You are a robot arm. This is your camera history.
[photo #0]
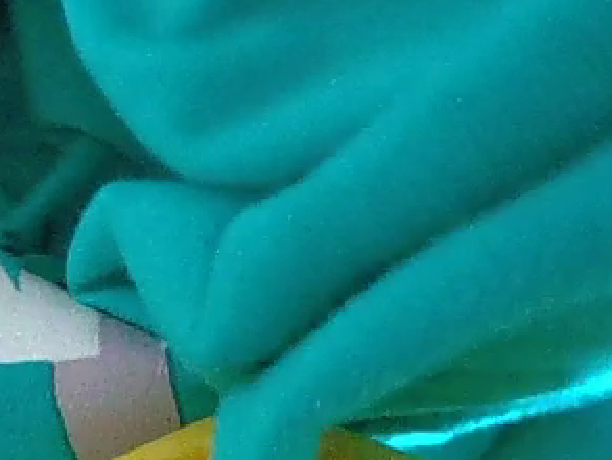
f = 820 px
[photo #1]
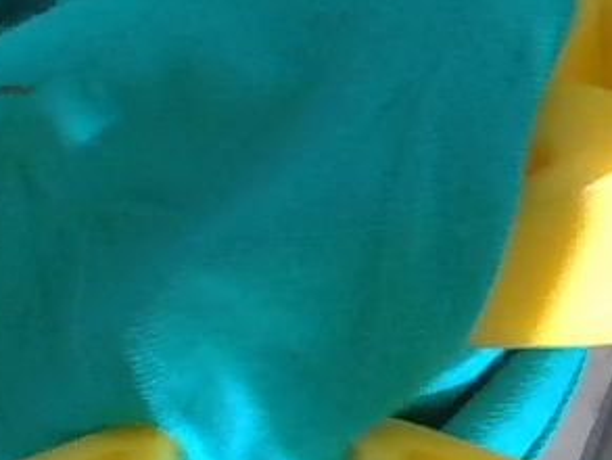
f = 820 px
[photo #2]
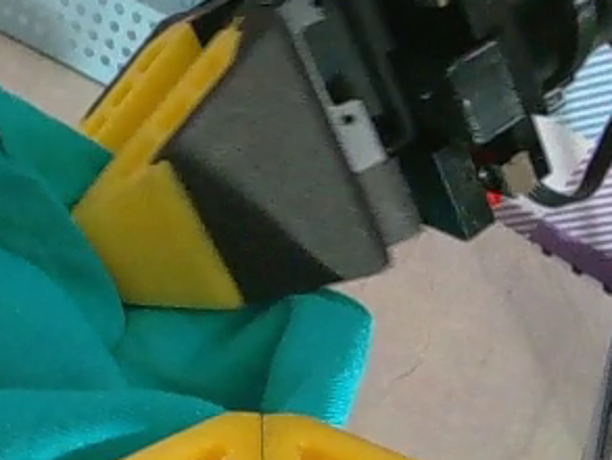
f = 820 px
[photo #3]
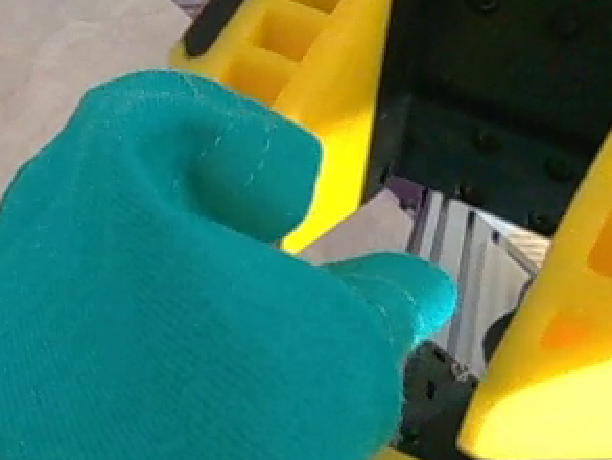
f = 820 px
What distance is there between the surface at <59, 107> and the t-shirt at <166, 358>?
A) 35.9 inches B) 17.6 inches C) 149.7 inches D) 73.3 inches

B

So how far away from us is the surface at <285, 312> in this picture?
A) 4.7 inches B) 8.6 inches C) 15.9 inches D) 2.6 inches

D

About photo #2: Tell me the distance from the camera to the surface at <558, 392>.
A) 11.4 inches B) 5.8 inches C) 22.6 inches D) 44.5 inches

C

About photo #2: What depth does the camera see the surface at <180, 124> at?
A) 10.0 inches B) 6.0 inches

B

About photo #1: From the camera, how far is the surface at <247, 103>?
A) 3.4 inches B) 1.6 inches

A

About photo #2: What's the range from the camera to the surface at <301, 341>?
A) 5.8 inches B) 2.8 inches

A

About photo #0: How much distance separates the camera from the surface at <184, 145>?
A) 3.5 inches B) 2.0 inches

A

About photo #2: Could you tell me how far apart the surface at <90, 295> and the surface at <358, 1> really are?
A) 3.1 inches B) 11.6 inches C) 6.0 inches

A

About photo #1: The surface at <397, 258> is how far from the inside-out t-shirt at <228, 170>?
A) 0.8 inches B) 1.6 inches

A

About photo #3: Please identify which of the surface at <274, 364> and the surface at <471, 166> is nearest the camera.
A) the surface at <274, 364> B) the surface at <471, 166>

A

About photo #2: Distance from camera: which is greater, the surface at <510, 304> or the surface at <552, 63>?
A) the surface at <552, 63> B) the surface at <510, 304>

B

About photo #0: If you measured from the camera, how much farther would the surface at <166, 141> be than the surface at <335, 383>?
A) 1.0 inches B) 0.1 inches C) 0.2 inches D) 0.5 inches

A

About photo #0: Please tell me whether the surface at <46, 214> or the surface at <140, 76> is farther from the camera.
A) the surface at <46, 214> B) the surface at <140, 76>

A

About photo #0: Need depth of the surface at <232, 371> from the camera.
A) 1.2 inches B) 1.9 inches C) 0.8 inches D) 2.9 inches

D

